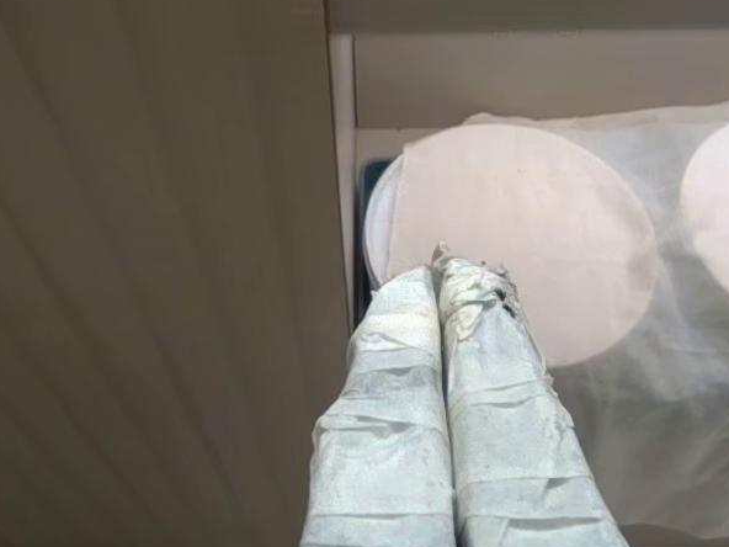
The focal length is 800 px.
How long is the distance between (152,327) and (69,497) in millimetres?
341

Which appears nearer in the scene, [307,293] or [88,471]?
[307,293]

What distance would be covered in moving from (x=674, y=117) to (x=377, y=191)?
1.007ft

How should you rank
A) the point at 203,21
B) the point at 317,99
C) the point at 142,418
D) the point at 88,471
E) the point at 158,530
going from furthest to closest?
1. the point at 158,530
2. the point at 88,471
3. the point at 142,418
4. the point at 317,99
5. the point at 203,21

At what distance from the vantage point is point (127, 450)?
0.63 m

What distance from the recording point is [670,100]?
77.0 cm

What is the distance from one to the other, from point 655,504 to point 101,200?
60.3cm

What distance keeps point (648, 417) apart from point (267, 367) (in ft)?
1.01

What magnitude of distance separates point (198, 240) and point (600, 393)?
0.35 metres

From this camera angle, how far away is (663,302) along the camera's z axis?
2.048 ft

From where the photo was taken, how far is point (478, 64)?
0.75 metres

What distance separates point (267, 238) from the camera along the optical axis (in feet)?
1.29

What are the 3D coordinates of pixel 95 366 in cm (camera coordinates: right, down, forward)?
(-17.3, 6.0, 50.6)

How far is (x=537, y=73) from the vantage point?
2.509ft

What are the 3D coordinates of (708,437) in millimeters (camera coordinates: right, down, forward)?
(278, 134, 632)

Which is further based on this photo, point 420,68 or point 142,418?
point 420,68

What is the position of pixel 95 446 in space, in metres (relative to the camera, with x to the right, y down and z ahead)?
(-0.213, 0.137, 0.618)

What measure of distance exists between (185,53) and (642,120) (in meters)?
0.57

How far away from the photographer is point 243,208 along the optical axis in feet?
1.22

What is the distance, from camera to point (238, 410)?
561mm

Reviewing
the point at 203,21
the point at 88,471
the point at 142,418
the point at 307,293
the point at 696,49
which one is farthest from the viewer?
the point at 696,49

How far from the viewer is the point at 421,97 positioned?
78.4cm
